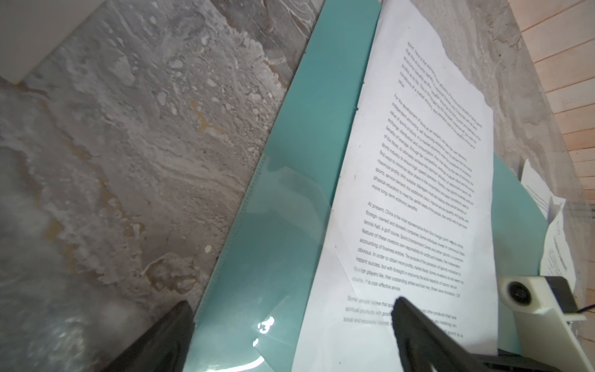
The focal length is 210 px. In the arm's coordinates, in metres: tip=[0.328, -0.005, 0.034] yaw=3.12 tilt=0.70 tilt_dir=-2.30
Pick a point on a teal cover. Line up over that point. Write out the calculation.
Teal cover: at (249, 316)
Going straight down, the gripper lands at: (268, 290)
Error right in the picture ≈ -0.012 m
Error up in the picture ≈ -0.011 m
Picture right, in the arm's axes = (cos(yaw), sin(yaw)) = (cos(3.12), sin(3.12)) = (-1.000, 0.022)
Picture up, in the arm's axes = (-sin(yaw), cos(yaw)) = (-0.022, -1.000)
Move = error right × picture right + error up × picture up = -0.012 × (-1.000, 0.022) + (-0.011) × (-0.022, -1.000) = (0.012, 0.011) m
Target = tip + move = (0.328, -0.005) + (0.012, 0.011) = (0.340, 0.006) m
Distance to move = √(0.012² + 0.011²) = 0.016 m
Lined up before moving (within 0.02 m)? 0.016 < 0.02, so yes
